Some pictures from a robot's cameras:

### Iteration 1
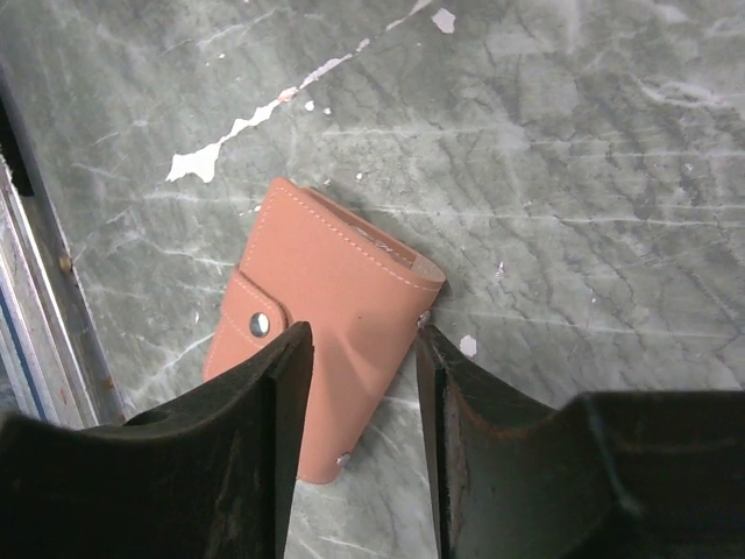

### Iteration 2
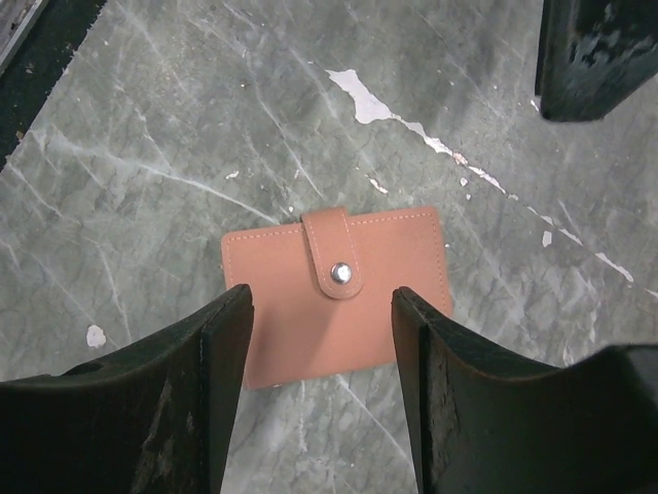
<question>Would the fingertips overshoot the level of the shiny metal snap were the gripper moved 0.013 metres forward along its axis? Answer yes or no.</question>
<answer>No.</answer>
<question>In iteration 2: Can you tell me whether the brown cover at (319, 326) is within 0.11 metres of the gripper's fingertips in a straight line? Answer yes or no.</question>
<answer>Yes.</answer>
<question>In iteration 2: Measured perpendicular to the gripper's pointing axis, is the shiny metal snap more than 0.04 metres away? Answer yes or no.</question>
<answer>No.</answer>
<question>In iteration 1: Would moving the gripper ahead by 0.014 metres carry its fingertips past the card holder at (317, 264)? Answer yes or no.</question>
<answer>No.</answer>
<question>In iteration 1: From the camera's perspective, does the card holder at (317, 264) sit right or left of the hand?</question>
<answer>Left.</answer>
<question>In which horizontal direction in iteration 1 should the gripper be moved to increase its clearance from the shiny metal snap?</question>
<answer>Right.</answer>
